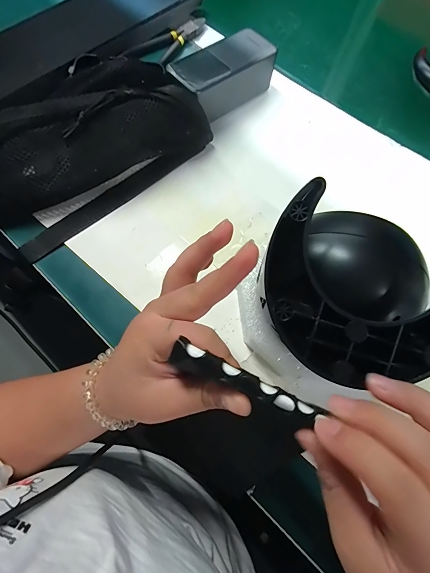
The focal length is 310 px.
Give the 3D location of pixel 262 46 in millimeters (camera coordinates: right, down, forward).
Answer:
(54, -272, 349)

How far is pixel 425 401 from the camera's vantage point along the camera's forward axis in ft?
0.458

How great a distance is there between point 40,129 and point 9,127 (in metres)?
0.026

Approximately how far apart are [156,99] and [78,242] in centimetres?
15.9

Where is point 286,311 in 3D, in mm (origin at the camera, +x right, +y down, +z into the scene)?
(40, 14, 174)

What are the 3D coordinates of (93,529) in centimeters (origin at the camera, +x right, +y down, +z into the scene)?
(-7.9, 15.8, 20.0)

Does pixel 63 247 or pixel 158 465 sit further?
pixel 158 465

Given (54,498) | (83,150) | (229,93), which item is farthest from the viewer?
(229,93)

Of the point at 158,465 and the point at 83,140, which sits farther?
the point at 158,465

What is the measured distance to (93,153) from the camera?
0.311m

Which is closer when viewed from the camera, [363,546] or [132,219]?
[363,546]

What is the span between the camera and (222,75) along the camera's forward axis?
1.075ft

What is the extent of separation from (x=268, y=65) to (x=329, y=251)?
0.282 meters

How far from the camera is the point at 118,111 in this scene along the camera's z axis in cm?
30.9

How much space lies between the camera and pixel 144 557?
0.680 ft

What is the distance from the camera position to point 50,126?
30.3cm

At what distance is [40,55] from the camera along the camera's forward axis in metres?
0.362

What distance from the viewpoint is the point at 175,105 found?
1.013 ft

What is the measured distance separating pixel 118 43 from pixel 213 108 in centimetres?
16.2

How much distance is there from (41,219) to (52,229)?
0.018 meters

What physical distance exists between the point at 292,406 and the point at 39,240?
0.293 m

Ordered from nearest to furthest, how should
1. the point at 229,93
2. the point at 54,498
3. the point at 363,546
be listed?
1. the point at 363,546
2. the point at 54,498
3. the point at 229,93

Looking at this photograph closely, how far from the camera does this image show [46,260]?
31.0cm
